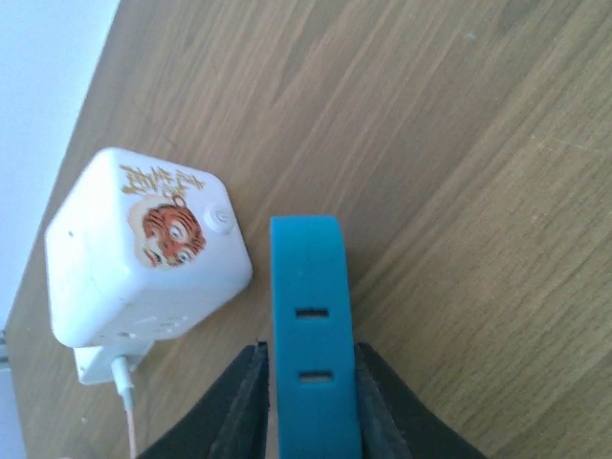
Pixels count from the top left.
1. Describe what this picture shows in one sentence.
A blue object with two dark slots sits between black gripper fingers, beside a white cube-shaped item with a cartoon animal face and a cable, above a brown wood-grain surface.
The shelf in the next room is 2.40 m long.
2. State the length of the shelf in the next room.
The shelf in the next room is 2.40 m long.
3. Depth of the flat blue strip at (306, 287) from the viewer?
Roughly 3.3 inches
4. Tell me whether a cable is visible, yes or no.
Yes, a cable is visible.
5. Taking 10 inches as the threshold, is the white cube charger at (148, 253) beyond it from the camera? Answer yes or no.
No
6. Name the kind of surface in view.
Brown wood-grain surface
